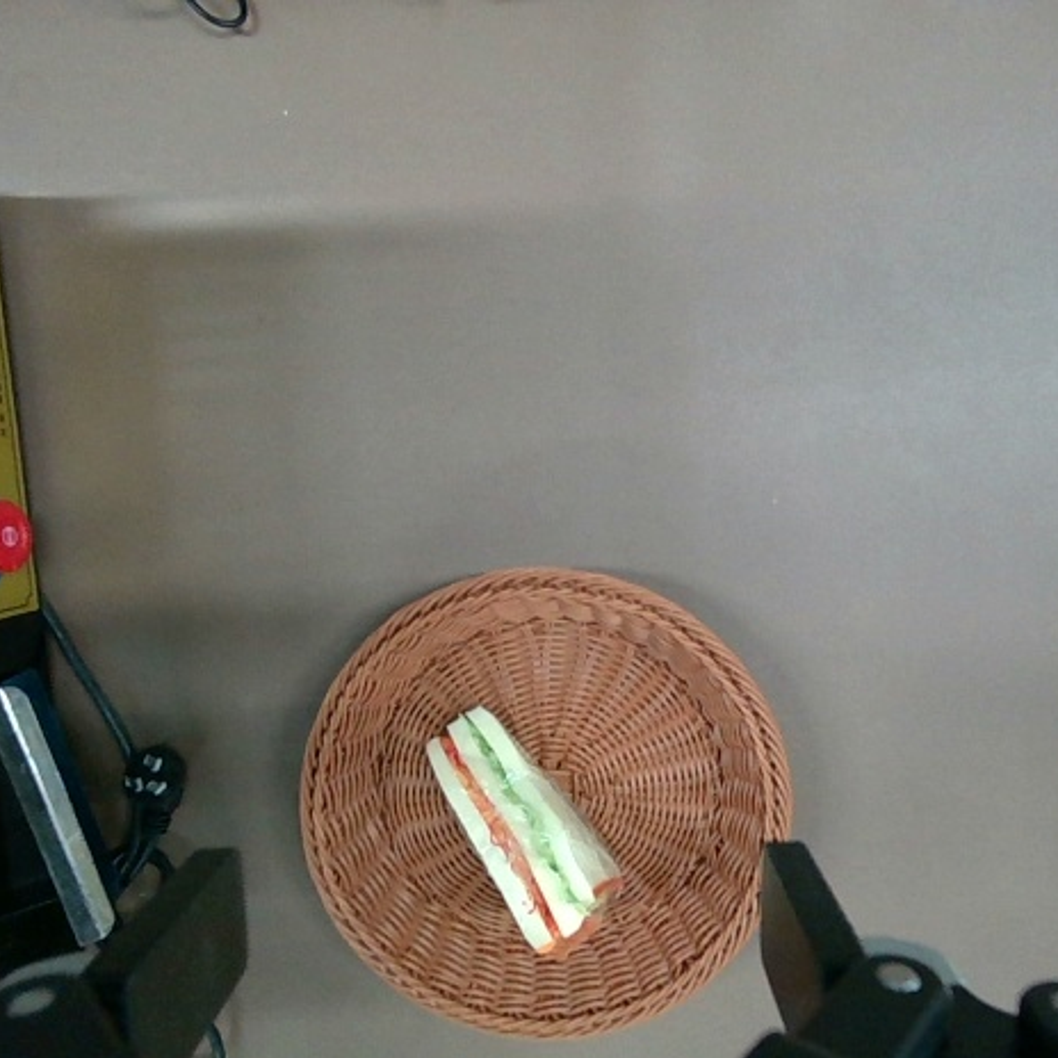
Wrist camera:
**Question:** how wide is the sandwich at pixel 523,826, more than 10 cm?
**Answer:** Nope.

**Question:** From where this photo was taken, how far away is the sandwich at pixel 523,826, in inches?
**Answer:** The camera is 19.6 in from the sandwich at pixel 523,826.

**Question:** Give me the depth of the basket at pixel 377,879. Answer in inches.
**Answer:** Its depth is about 21.9 in.

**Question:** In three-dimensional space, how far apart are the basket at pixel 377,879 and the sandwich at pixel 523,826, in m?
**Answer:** My estimate is 0.126 m.

